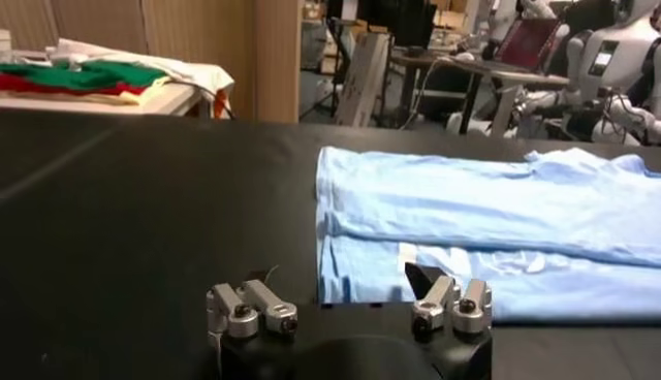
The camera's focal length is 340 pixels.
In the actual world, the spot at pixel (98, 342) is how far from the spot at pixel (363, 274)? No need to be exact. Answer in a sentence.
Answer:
The direct distance between the spot at pixel (98, 342) and the spot at pixel (363, 274) works out to 7 inches.
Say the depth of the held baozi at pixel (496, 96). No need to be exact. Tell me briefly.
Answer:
No held baozi in view, so I can't say.
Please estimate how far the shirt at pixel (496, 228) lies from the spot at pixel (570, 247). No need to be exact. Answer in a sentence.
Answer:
The distance of the shirt at pixel (496, 228) from the spot at pixel (570, 247) is about 3 inches.
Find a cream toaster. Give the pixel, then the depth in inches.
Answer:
I don't see the cream toaster anywhere in the frame.
